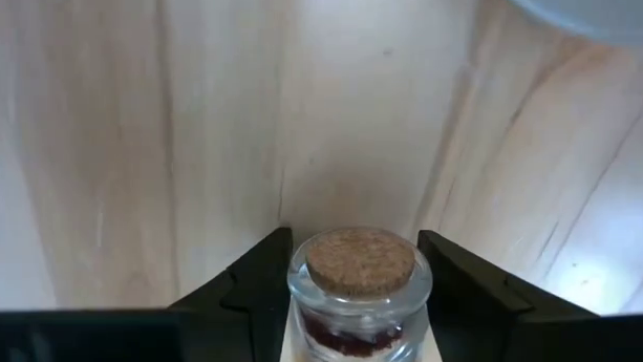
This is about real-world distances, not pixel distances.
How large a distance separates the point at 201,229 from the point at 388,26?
0.071 meters

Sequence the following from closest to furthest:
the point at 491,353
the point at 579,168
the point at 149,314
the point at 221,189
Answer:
the point at 149,314 → the point at 491,353 → the point at 221,189 → the point at 579,168

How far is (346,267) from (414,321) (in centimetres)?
2.0

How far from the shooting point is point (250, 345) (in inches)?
2.40

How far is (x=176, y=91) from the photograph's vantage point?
7.8 centimetres

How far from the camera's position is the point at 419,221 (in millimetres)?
108

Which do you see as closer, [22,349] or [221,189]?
[22,349]

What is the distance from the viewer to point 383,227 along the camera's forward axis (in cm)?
10.5

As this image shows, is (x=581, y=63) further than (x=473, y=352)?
Yes

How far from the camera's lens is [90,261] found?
9.2 cm

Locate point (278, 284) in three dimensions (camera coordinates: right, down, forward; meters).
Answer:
(-0.010, 0.024, 0.079)

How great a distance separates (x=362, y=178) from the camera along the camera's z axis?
0.097 m

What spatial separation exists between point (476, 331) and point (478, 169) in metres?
0.051

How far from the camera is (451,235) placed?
0.113 metres

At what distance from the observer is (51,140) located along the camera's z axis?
0.077 metres

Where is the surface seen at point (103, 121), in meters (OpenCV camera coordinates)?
(-0.050, -0.014, 0.078)

